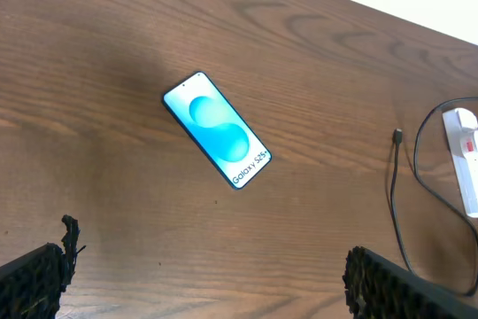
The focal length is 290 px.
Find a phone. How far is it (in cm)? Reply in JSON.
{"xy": [197, 105], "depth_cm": 38.0}
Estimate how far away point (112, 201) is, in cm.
32.1
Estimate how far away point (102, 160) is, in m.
0.329
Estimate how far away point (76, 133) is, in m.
0.327
